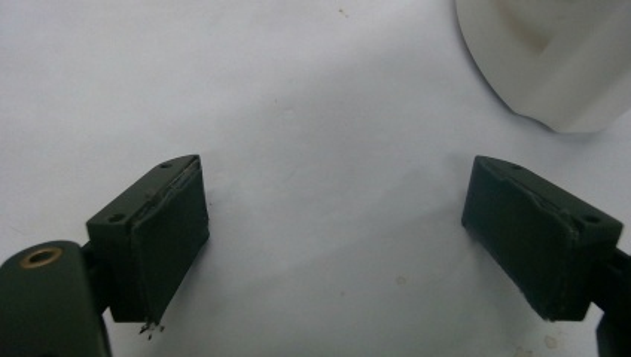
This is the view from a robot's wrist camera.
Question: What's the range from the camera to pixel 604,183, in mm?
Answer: Maybe 102 mm.

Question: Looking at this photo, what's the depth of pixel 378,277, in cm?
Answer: Estimated at 9.7 cm.

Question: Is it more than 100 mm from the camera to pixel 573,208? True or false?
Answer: false

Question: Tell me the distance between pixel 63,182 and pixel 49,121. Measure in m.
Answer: Straight line: 0.028 m.

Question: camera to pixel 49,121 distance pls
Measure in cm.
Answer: Estimated at 11.8 cm.

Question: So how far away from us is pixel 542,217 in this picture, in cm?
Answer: 6.6 cm from the camera.

